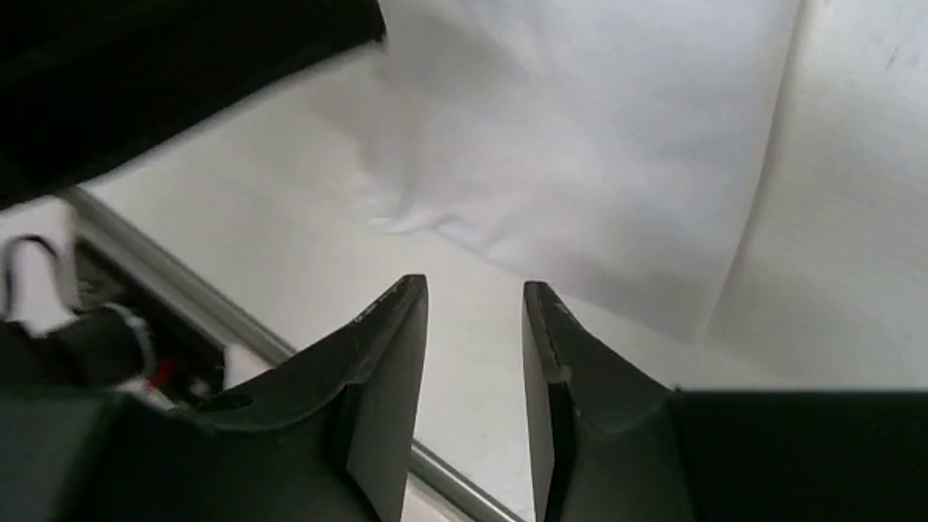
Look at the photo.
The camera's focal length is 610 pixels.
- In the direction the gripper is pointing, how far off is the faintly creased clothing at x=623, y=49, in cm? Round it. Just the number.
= 10
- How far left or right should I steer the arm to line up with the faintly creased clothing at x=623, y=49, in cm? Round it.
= right by 5
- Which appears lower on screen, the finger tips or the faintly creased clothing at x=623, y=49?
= the finger tips
